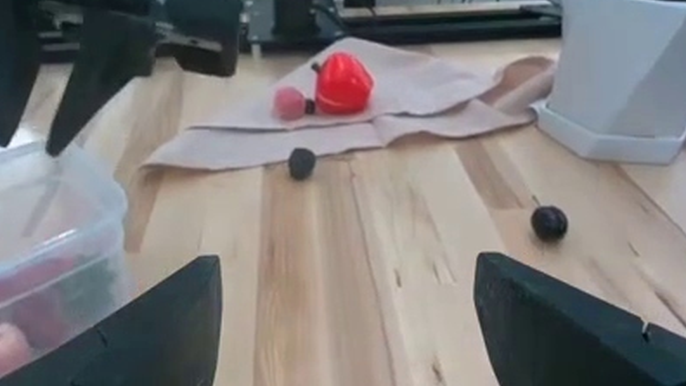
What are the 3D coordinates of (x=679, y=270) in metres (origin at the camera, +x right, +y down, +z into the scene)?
(0.225, 0.052, 0.396)

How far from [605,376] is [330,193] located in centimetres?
40.1

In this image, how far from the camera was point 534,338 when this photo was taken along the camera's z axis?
3.40 inches

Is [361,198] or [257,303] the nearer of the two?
[257,303]

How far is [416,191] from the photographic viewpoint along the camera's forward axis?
0.47m

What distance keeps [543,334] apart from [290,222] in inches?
14.09

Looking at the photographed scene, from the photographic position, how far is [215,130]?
539 mm

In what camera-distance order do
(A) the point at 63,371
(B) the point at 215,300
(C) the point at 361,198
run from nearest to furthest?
(A) the point at 63,371
(B) the point at 215,300
(C) the point at 361,198

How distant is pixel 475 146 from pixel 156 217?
29.4 cm

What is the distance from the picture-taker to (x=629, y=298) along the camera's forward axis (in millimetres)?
374

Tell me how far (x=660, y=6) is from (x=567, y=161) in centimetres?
14.3

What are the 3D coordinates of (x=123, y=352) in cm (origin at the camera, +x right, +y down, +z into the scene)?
(-2.6, 1.9, 6.6)

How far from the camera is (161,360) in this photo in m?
0.07

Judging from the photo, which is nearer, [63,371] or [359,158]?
[63,371]

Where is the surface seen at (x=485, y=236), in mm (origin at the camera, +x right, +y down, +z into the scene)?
(104, 32, 424)

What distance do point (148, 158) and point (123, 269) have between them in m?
0.19

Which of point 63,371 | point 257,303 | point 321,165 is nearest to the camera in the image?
point 63,371

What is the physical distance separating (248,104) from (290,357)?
12.91 inches

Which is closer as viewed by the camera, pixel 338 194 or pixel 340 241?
pixel 340 241

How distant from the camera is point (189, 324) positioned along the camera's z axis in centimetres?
8.0

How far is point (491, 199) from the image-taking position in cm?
46.2

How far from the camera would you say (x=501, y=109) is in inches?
22.69

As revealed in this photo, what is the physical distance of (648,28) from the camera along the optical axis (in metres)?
0.44
